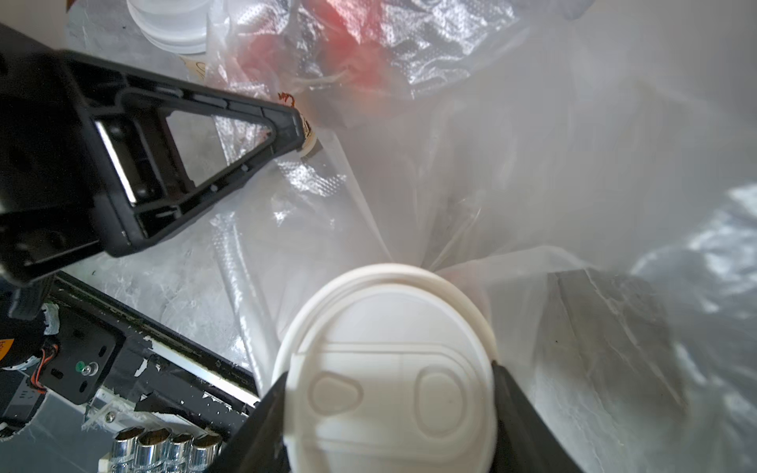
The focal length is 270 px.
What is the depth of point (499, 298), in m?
0.277
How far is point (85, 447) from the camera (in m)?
0.273
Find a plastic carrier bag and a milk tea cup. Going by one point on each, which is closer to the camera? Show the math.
Plastic carrier bag: pixel (470, 172), depth ~ 30.6 cm
Milk tea cup: pixel (388, 323), depth ~ 8.4 cm
Depths: 8.4 < 30.6
Closer to the camera: milk tea cup
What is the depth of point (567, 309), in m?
0.270
